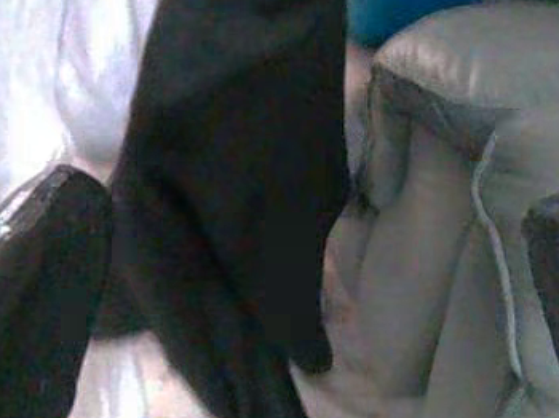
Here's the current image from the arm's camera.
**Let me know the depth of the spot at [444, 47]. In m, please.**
0.594

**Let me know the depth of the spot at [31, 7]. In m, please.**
0.376

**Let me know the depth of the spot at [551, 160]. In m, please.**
0.447

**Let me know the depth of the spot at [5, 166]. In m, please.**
0.400

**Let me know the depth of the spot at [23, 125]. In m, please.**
0.402

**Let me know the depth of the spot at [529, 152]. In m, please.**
0.465

